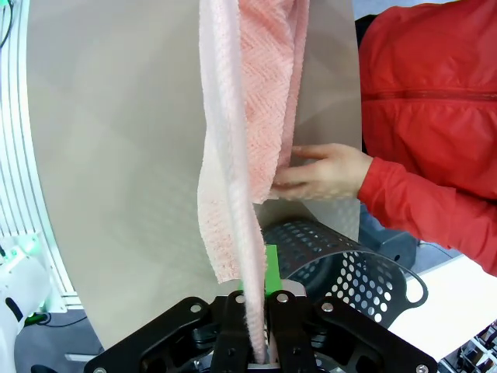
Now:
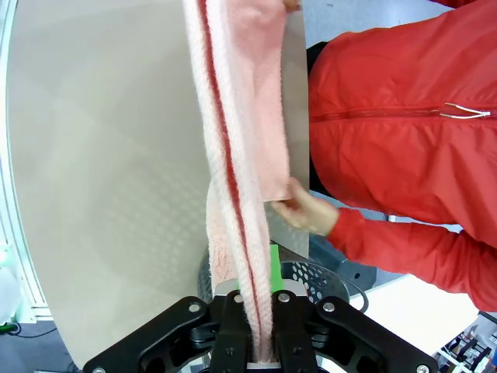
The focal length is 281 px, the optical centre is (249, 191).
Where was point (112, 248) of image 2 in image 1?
[147, 235]
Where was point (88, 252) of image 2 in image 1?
[121, 239]
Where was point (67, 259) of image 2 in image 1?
[98, 247]
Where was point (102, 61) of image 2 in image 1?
[130, 33]
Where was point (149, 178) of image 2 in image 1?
[187, 158]
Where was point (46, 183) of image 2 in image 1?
[73, 167]
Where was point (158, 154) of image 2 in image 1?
[196, 131]
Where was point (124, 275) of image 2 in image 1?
[160, 263]
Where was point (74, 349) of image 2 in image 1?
[107, 340]
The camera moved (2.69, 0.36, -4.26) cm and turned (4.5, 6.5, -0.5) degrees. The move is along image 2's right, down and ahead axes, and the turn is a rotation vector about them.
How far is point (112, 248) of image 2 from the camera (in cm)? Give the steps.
Match in image 1: (147, 235)
Lens distortion: too large to triangulate
Estimated depth ≈ 48.6 cm
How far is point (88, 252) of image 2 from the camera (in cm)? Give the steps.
Match in image 1: (121, 239)
Lens distortion: too large to triangulate
Estimated depth ≈ 47.2 cm
